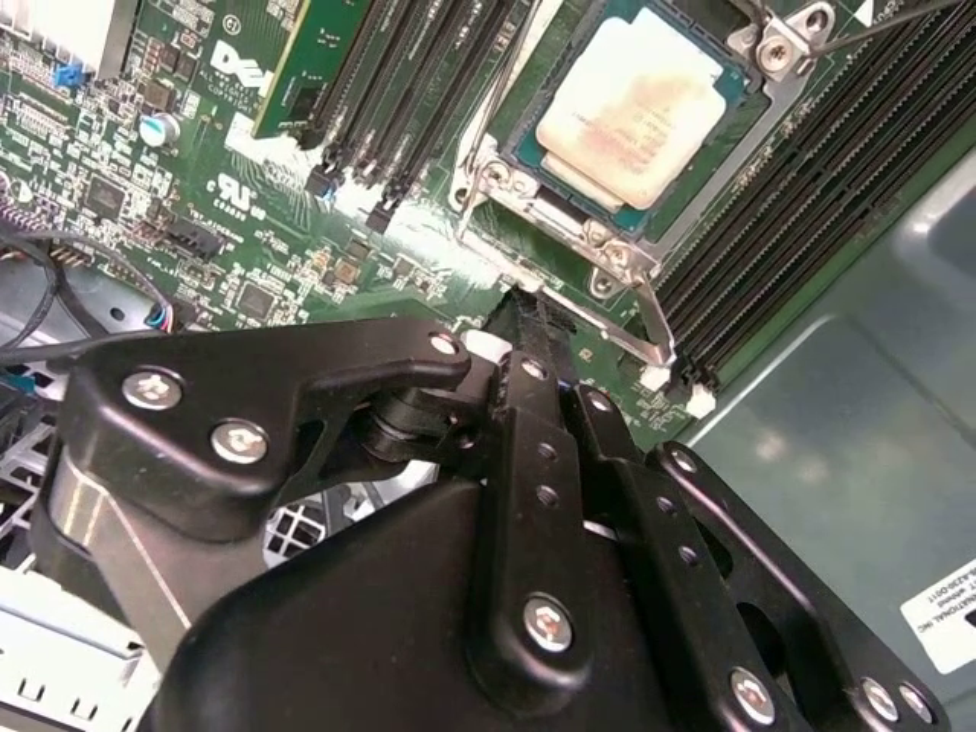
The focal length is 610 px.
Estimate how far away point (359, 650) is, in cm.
5.6
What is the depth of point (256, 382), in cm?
8.0
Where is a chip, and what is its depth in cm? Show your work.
Location: (107, 199)
Opposite edges: (87, 193), (123, 205)
Apparent span = sqrt((123 - 87)^2 + (205 - 193)^2) = 38 px
True span ≈ 1.3 cm
Distance from the camera = focal length * true span / apparent span = 610 * 1.3 / 38 = 20.9 cm
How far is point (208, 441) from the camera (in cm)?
6.7
